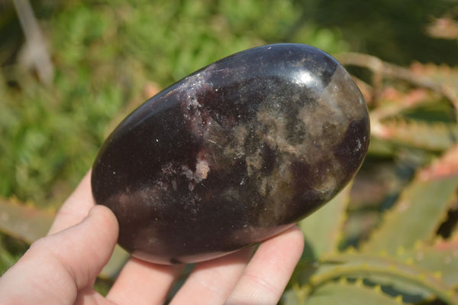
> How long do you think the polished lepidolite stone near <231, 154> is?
10.3 centimeters
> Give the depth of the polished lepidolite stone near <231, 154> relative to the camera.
27.1 centimeters
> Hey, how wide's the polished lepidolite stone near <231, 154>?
6.7 centimeters
